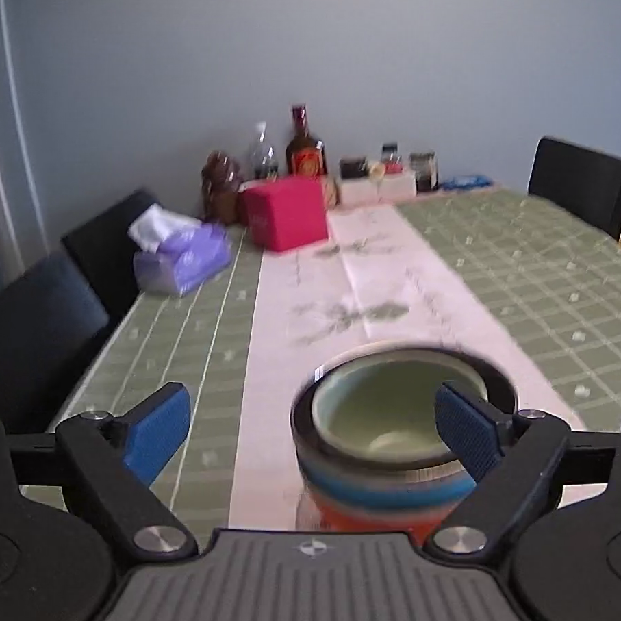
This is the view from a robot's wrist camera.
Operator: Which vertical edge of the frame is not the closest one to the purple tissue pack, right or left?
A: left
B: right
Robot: B
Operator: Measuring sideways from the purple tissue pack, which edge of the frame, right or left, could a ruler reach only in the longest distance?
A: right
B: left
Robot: A
